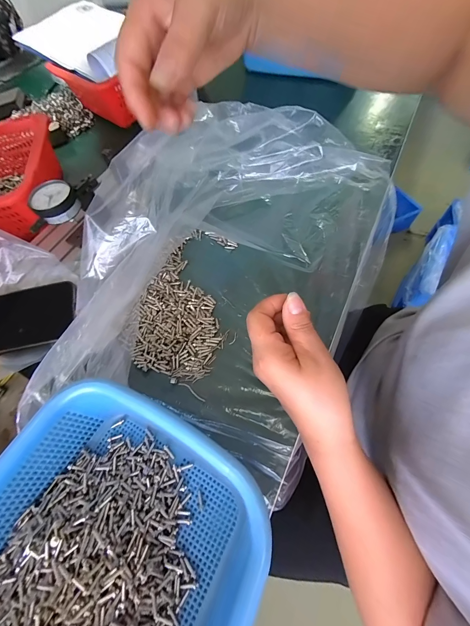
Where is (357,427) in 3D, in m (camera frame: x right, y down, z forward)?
(0.152, 0.141, 0.333)

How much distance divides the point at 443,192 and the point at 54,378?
64.27 inches

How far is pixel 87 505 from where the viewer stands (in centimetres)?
22.1

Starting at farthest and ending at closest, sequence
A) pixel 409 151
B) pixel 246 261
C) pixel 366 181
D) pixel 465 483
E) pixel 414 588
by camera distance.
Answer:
pixel 409 151 → pixel 366 181 → pixel 246 261 → pixel 414 588 → pixel 465 483

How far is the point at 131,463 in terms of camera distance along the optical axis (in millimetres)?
246

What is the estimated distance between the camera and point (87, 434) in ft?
0.856

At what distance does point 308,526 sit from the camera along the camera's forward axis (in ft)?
1.376

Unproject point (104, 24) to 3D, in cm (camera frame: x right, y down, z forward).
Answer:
(-33.2, -73.8, 62.9)

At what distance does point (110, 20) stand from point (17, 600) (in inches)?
41.65

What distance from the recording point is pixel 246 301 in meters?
0.323

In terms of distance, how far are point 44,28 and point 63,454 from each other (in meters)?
0.951

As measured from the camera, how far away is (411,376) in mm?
251

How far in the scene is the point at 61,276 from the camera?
337 mm

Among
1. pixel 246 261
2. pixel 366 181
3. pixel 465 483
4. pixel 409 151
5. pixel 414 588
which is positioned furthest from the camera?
pixel 409 151

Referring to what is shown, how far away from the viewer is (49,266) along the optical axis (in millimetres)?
339

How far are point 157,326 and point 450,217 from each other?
1.281 m

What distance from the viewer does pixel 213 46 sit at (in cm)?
19.0

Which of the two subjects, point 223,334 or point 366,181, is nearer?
point 223,334

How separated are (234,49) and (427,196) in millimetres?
1437

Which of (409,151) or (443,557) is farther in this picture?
(409,151)

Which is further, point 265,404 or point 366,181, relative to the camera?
point 366,181

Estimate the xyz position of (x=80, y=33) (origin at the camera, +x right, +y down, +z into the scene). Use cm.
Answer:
(-39.1, -70.9, 62.6)

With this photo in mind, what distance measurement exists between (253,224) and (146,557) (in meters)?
0.372
